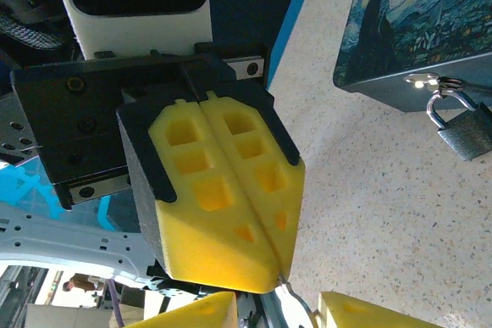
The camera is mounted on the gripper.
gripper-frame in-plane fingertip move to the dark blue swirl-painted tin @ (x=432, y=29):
3.5 inches right, then 2.7 inches up
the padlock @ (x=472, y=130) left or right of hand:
Right
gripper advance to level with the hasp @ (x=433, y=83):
5.5 inches
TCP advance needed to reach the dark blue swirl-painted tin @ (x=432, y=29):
5.4 inches
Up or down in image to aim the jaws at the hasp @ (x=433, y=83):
Up
